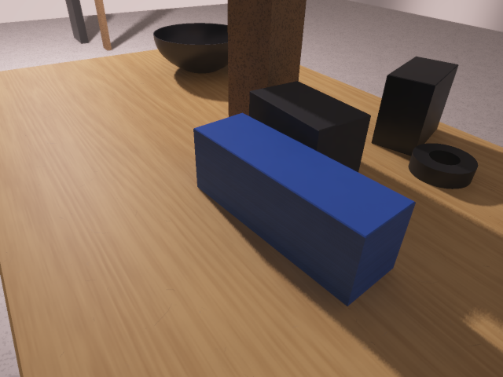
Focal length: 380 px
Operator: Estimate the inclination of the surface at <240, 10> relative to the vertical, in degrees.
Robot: 0
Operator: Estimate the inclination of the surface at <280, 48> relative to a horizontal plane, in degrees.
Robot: 90
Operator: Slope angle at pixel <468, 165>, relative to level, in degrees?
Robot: 0
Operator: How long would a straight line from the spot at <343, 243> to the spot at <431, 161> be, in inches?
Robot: 8
